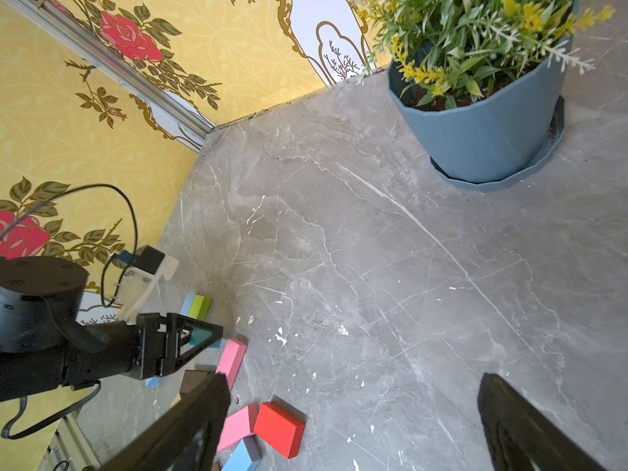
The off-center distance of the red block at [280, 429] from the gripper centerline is 7.5 centimetres left.
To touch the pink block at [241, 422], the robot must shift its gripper 13.2 centimetres left, 24.7 centimetres down and 13.2 centimetres forward.
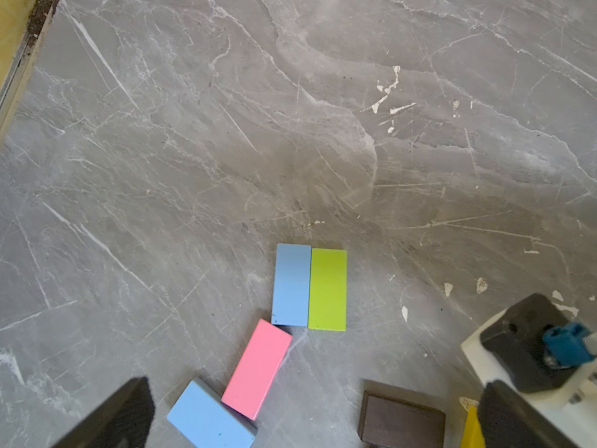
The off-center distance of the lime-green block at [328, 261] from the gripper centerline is 1.6 centimetres right.
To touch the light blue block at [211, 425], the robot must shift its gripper 7.0 centimetres left, 15.2 centimetres down and 8.7 centimetres forward.
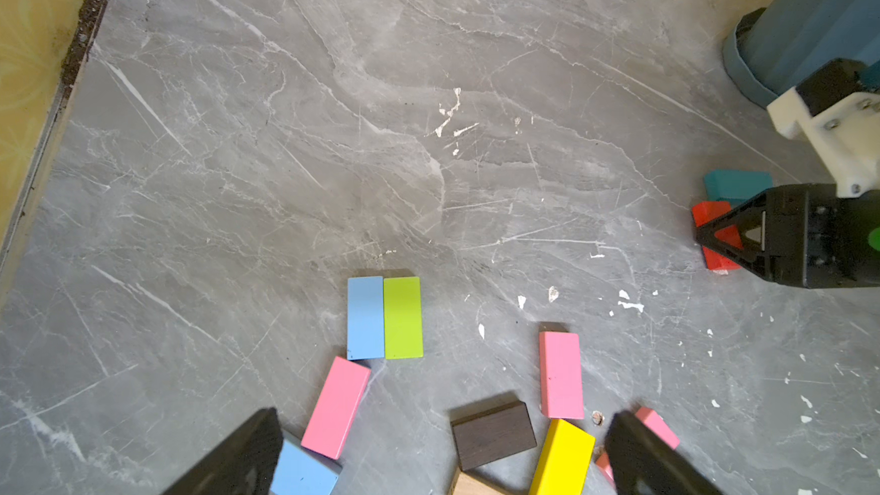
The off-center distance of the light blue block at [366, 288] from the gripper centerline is 5.8 centimetres left.
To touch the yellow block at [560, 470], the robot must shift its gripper 9.1 centimetres right, 16.8 centimetres down and 8.7 centimetres forward.
